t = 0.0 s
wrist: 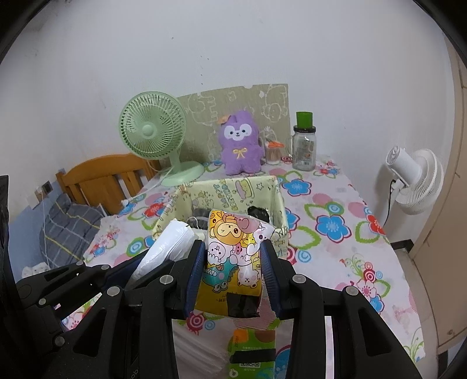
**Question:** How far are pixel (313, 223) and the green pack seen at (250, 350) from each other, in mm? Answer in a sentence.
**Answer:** The estimated distance from the green pack seen at (250, 350) to pixel (313, 223) is 273 millimetres.

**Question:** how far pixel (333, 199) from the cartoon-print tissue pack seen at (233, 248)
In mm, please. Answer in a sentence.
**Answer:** The distance of pixel (333, 199) from the cartoon-print tissue pack seen at (233, 248) is about 381 millimetres.

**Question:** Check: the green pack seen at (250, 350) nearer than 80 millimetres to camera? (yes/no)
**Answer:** No.

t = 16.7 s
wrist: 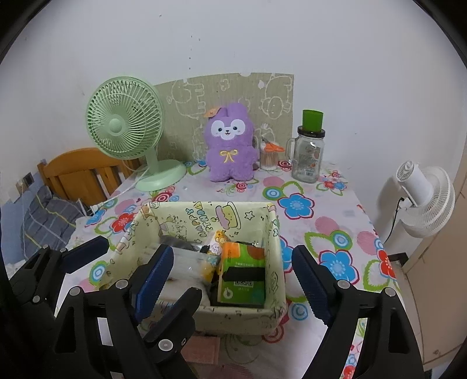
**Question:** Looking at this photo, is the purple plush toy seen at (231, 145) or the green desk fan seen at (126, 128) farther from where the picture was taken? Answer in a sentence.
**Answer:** Of the purple plush toy seen at (231, 145) and the green desk fan seen at (126, 128), the one farther from the camera is the purple plush toy.

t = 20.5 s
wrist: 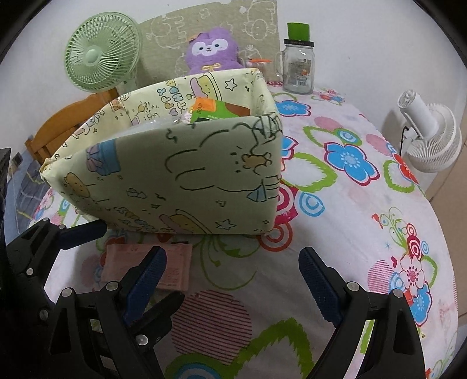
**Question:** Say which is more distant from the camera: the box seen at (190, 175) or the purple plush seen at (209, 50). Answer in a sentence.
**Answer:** Comparing how far the box seen at (190, 175) and the purple plush seen at (209, 50) are from the camera, the farther is the purple plush.

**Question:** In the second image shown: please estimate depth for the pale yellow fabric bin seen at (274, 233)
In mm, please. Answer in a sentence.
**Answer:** The pale yellow fabric bin seen at (274, 233) appears at a camera distance of 195 millimetres.

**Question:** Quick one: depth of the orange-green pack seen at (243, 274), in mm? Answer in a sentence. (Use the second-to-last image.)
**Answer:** Looking through the camera, the orange-green pack seen at (243, 274) is about 189 millimetres away.

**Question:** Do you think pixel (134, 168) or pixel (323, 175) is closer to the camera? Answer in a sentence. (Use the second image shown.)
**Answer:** Between pixel (134, 168) and pixel (323, 175), the lens is nearest to pixel (323, 175).

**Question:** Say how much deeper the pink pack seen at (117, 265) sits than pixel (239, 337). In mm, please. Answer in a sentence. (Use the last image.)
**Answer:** How much farther the pink pack seen at (117, 265) is than pixel (239, 337) from the camera: 34 millimetres.

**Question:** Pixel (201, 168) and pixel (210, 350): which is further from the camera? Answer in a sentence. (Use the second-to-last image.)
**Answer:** Between pixel (210, 350) and pixel (201, 168), the one that lies farther from the camera is pixel (201, 168).

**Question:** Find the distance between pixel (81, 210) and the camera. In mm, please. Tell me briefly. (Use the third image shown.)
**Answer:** In camera coordinates, pixel (81, 210) has a depth of 120 millimetres.

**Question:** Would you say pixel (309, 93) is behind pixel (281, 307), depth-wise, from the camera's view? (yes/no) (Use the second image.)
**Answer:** Yes.

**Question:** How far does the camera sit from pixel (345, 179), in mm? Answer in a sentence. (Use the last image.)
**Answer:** The estimated depth of pixel (345, 179) from the camera is 170 millimetres.

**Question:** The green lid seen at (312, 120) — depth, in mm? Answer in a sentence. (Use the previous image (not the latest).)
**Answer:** The distance from the camera to the green lid seen at (312, 120) is 360 millimetres.

